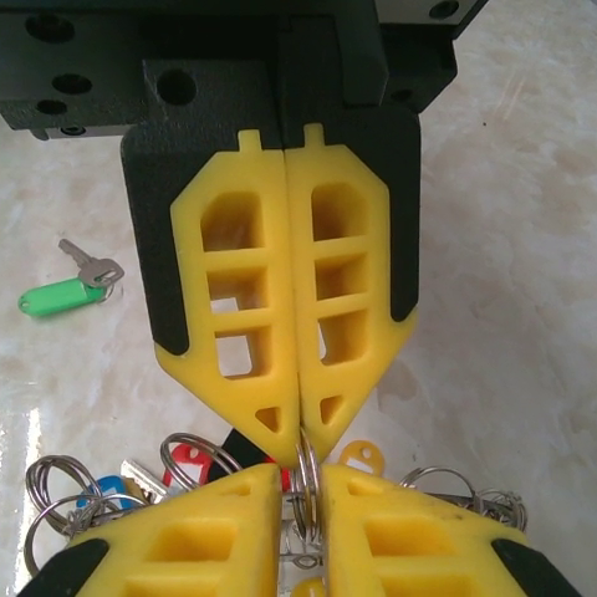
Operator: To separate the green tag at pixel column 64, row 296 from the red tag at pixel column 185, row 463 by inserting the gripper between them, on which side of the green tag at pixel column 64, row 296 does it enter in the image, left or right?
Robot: Right.
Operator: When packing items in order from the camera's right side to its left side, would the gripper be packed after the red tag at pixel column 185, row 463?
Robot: No.
